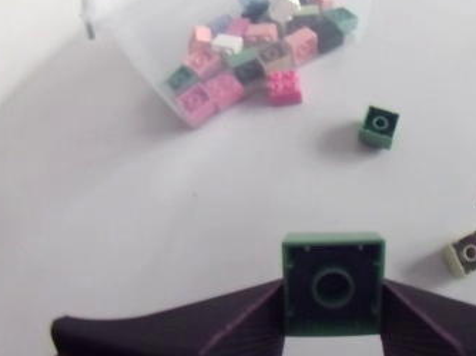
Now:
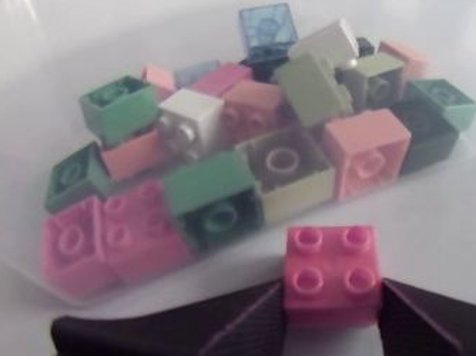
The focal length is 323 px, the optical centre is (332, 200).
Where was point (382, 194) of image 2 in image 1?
[314, 62]
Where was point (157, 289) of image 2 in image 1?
[231, 111]
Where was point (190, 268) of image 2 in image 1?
[243, 101]
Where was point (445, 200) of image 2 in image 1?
[341, 61]
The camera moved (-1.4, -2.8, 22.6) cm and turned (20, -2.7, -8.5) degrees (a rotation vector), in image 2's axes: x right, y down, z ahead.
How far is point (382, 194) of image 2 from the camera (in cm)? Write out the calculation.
In image 1: (314, 62)
Lens distortion: too large to triangulate
Depth by eye ≈ 15.2 cm
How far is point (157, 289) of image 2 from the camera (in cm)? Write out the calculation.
In image 1: (231, 111)
Lens distortion: too large to triangulate
Depth by eye ≈ 11.4 cm
